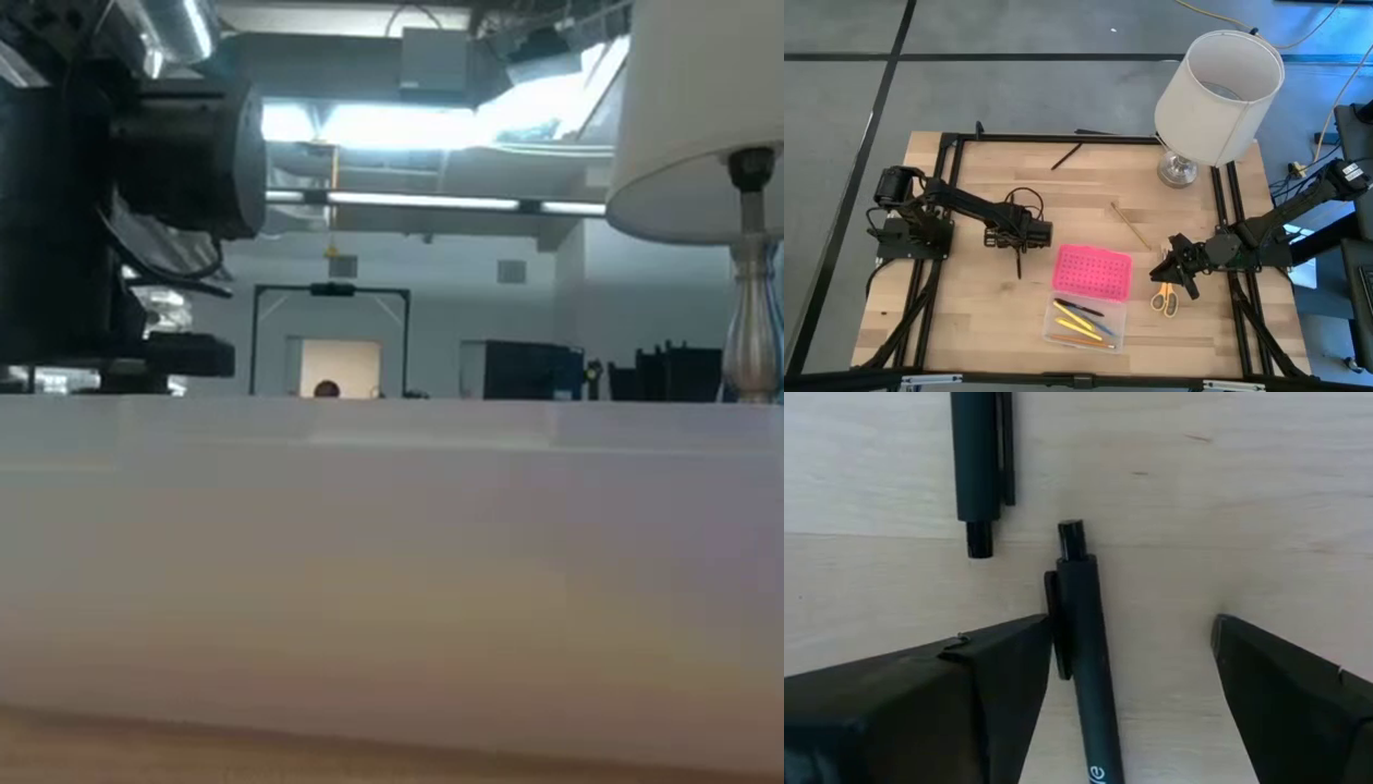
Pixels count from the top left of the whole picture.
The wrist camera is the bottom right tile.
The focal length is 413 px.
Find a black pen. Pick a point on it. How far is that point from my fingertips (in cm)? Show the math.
Where the fingertips would meet: at (1122, 633), depth ≈ 11.0 cm
Black pen: at (1089, 671), depth ≈ 10.8 cm
Ahead = object depth − fingertip depth = 10.8 − 11.0 = -0.2 cm
Right of the fingertips ≈ -0.9 cm
Down from the fingertips ≈ 1.0 cm
Straight-line distance = √(ahead² + right² + down²) = √((-0.2)² + (-0.9)² + 1.0²) = 1.4 cm
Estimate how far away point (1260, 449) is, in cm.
10.0
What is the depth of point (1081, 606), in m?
0.10
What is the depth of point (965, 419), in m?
0.10
